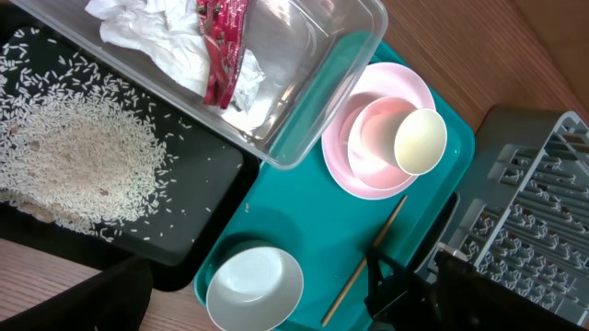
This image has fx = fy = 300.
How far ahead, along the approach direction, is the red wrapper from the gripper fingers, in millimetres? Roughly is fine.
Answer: 245 mm.
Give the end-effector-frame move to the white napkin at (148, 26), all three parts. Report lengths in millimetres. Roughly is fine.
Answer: 136 mm left / 68 mm up / 234 mm forward.
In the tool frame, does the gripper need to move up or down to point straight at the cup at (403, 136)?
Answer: Down.
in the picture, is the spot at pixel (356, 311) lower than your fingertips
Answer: Yes.
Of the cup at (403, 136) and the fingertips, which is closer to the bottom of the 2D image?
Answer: The fingertips.
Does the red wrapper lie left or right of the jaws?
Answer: Left.
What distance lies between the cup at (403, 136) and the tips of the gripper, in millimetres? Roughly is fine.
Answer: 277 mm.
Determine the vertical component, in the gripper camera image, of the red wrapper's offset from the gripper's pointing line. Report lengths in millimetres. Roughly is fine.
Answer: 79 mm up.
